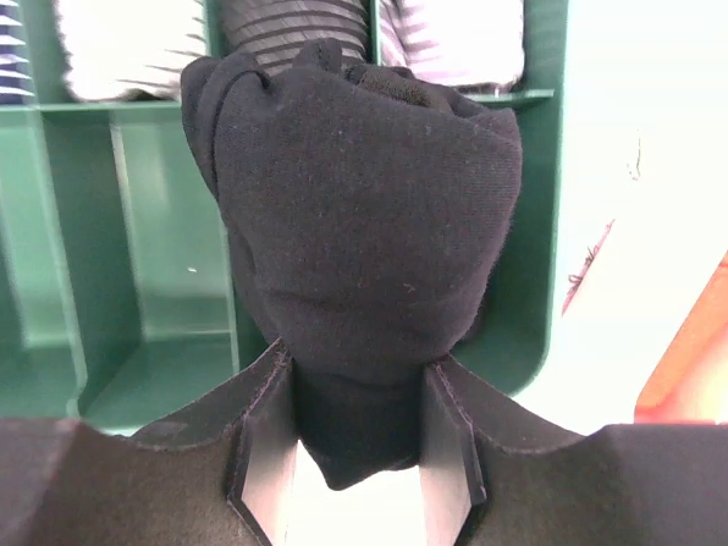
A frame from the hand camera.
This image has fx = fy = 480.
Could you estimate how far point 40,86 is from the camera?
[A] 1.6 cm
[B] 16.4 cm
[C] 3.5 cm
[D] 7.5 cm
B
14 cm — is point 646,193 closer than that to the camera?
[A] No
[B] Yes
A
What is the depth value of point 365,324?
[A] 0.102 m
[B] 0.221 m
A
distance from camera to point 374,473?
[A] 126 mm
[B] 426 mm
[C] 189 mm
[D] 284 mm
A
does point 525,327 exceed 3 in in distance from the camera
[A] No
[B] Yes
B
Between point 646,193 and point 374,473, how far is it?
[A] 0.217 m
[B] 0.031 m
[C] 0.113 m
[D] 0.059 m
A
